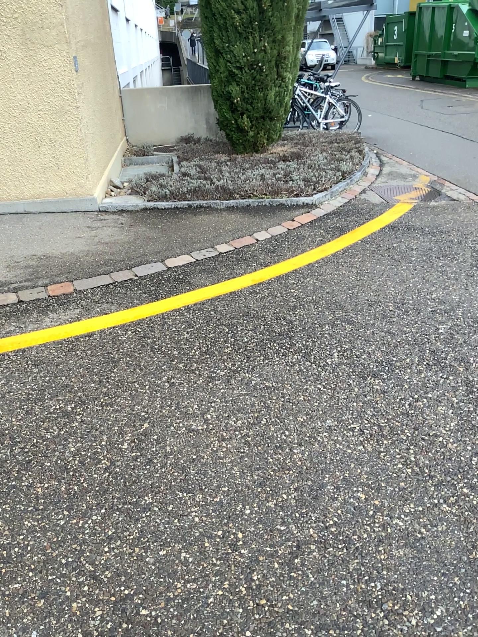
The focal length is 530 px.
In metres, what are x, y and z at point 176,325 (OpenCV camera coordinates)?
(-0.35, 0.08, 3.03)

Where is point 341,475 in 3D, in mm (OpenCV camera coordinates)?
(387, 615, 1981)

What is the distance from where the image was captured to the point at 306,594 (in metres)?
1.57

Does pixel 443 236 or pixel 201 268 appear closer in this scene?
pixel 201 268

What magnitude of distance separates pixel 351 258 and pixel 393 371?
152cm

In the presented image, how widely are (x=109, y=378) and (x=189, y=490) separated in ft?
2.76

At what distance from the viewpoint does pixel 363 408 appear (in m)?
2.34

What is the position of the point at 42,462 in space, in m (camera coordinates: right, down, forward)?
(-0.76, 0.59, 2.05)

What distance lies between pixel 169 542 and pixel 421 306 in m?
2.19

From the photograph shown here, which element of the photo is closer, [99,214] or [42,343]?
[42,343]

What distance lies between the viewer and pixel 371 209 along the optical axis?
4965 millimetres

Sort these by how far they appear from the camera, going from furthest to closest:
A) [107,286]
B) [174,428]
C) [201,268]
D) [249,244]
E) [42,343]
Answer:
[249,244] → [201,268] → [107,286] → [42,343] → [174,428]

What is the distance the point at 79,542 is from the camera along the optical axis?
5.63 ft

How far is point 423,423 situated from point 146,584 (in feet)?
4.23

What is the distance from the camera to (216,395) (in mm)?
2430

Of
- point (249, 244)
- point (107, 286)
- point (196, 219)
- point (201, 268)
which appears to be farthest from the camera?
point (196, 219)

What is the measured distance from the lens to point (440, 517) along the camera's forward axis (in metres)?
1.80

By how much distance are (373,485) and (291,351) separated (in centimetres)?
97

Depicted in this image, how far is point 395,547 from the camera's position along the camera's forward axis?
170cm

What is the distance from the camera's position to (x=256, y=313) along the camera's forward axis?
3.17m

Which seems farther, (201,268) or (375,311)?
(201,268)

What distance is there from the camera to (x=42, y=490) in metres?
1.92

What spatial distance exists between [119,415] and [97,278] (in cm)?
156
